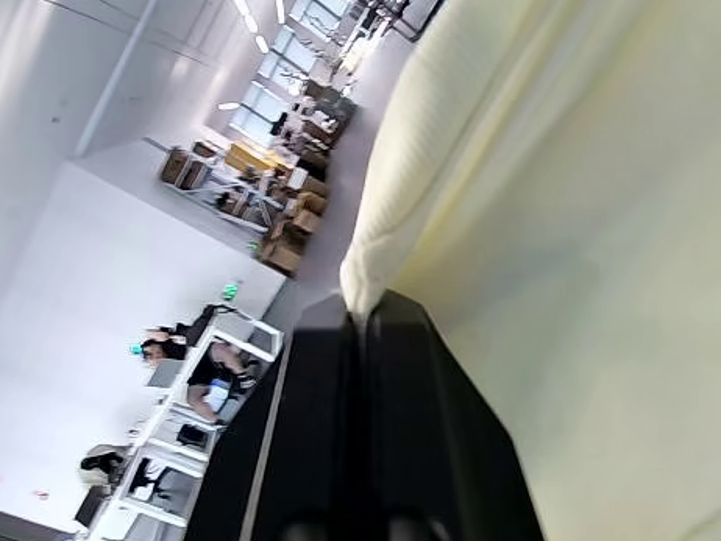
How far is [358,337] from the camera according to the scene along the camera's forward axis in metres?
0.074

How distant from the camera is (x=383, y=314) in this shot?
7.3cm

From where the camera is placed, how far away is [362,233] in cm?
7.6

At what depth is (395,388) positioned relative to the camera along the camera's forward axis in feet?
0.211

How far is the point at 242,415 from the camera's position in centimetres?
6.4

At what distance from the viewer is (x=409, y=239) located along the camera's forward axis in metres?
0.076

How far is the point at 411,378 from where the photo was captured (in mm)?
65

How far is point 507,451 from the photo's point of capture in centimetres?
6.0
